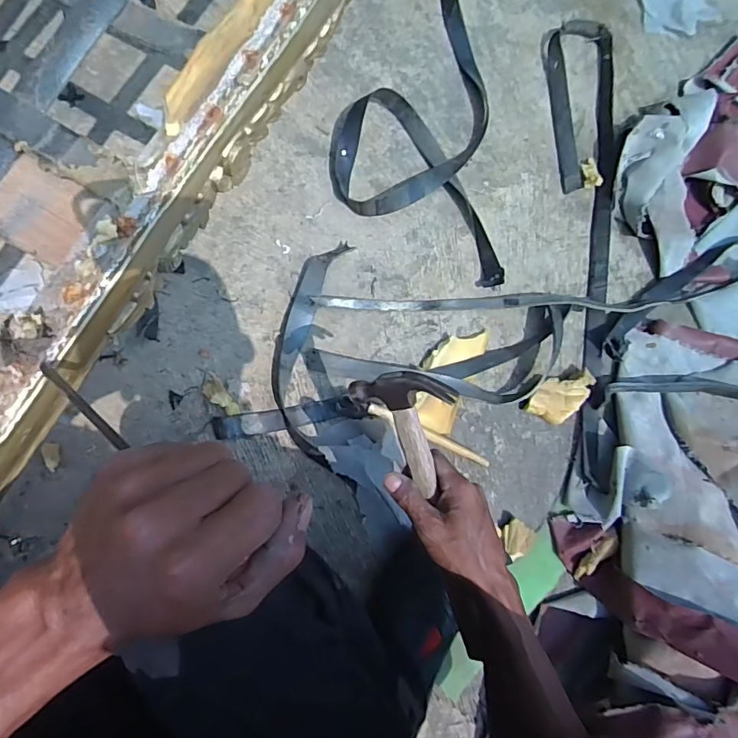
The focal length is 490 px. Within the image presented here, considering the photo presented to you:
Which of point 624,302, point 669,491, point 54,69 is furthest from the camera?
point 624,302

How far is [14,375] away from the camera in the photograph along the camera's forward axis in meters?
0.318

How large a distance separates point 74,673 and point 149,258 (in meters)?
0.279

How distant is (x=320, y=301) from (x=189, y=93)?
361mm

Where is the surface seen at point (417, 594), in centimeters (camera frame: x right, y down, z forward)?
(6.3, 29.4, 63.9)

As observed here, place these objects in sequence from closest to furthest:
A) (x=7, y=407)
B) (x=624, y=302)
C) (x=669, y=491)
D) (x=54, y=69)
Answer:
(x=7, y=407)
(x=54, y=69)
(x=669, y=491)
(x=624, y=302)

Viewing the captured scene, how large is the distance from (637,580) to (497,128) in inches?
26.80

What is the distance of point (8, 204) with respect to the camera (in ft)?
1.143

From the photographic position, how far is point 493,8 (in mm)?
789

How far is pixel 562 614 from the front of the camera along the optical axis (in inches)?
27.16

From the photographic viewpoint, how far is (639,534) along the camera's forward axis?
64.7 centimetres

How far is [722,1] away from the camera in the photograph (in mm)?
832

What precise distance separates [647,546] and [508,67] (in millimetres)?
737

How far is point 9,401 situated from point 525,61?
84.3 cm

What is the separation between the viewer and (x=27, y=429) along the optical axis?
34.6 cm

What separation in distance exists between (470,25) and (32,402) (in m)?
0.820

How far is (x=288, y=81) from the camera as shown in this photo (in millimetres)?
437

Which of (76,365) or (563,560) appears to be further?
(563,560)

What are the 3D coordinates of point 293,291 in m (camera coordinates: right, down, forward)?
(-0.108, -0.112, 0.705)

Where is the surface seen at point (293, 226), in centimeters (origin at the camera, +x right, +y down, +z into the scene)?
(-11.1, -20.8, 72.0)

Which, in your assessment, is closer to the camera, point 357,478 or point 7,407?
point 7,407

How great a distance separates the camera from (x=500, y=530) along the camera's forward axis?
687 mm

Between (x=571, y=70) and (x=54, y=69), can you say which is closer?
(x=54, y=69)
